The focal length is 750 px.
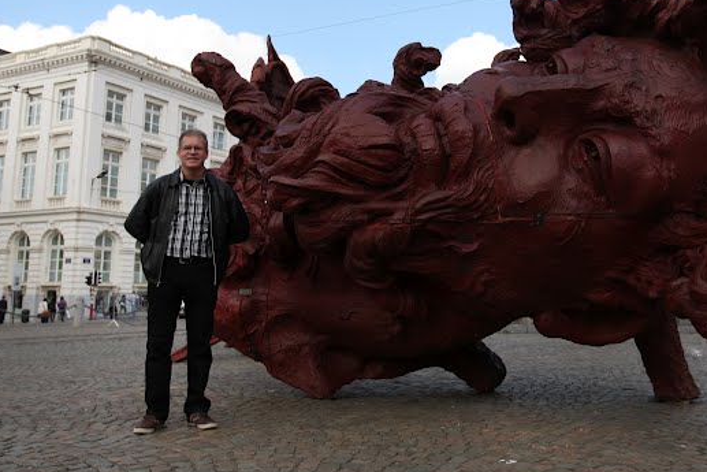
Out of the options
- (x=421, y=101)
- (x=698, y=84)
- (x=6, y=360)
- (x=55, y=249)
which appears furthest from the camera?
(x=55, y=249)

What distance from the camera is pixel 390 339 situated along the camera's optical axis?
532 cm

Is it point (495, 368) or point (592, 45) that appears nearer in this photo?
point (592, 45)

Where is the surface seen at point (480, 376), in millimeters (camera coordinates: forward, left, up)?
(6210, -1064, -1156)

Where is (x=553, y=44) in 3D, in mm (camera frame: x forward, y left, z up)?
(4653, -1287, 1233)

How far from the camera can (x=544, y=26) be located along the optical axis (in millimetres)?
4741

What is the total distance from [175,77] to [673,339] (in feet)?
149

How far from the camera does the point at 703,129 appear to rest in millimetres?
4018

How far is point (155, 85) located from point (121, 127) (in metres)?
3.67

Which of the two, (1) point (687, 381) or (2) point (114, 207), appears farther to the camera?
(2) point (114, 207)

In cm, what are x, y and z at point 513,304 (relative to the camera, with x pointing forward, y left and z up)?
(478, -104, -44)

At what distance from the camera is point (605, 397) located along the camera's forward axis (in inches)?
236

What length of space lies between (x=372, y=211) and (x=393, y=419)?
148 cm

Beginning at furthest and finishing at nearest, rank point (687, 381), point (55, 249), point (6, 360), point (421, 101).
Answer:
point (55, 249), point (6, 360), point (687, 381), point (421, 101)

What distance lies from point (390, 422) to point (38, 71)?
46699mm

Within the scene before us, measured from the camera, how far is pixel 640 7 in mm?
4297

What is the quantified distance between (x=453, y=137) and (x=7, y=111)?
4929cm

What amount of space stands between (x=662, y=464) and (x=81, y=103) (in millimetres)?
44443

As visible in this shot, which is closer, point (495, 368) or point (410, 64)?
point (410, 64)

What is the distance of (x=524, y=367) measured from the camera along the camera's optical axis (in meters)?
8.45

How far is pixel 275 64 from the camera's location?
647 centimetres

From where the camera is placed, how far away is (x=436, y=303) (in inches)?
205

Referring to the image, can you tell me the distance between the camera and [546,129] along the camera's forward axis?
4272mm
